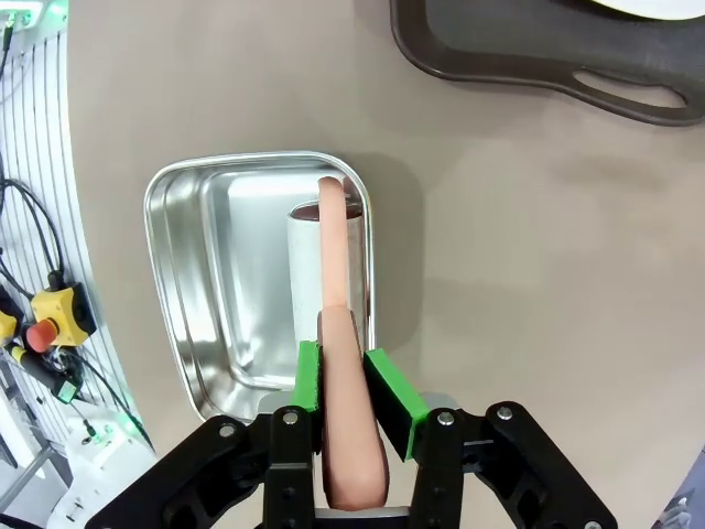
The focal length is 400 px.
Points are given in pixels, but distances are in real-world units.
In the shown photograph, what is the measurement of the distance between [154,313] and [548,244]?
29.8 centimetres

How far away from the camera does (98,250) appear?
283 mm

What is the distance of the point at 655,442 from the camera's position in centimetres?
28.1

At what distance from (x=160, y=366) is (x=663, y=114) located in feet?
1.35

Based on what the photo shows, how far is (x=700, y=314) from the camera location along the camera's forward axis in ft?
0.76

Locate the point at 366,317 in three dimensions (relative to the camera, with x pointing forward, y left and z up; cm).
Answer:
(21.8, -0.6, -2.5)

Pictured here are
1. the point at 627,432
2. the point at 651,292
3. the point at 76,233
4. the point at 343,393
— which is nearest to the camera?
the point at 343,393

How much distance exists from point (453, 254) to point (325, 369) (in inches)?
5.51

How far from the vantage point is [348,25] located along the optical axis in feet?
0.67

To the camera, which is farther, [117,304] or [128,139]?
[117,304]

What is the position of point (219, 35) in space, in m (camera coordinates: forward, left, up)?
(0.215, 0.087, 0.151)

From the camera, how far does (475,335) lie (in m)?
0.26

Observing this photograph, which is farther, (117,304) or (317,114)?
(117,304)

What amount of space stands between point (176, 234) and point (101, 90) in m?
0.14

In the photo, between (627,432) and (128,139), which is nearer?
(128,139)

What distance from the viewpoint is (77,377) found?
539 millimetres

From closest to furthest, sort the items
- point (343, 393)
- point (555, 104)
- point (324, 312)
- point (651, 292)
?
point (343, 393) < point (324, 312) < point (555, 104) < point (651, 292)

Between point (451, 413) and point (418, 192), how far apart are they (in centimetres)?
15.8

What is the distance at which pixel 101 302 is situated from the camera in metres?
0.30

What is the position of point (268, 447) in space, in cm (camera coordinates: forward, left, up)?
(9.8, 2.3, -4.7)

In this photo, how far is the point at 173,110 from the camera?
23.6 centimetres

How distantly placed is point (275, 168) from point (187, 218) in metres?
0.07

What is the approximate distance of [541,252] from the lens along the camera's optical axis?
0.24 metres
